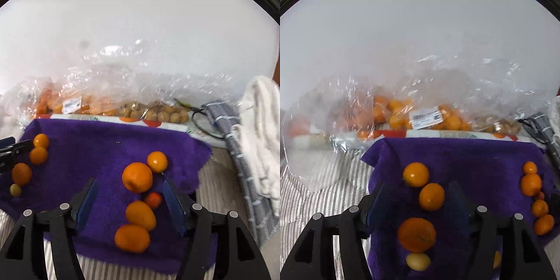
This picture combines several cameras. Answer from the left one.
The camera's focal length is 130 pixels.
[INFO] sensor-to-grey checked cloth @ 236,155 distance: 7.3 in
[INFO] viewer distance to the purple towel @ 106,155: 8.7 in
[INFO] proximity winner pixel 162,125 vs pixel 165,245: Pixel 165,245
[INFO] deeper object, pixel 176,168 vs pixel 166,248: Pixel 176,168
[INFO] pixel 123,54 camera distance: 9.5 in
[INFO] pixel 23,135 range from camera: 7.9 in
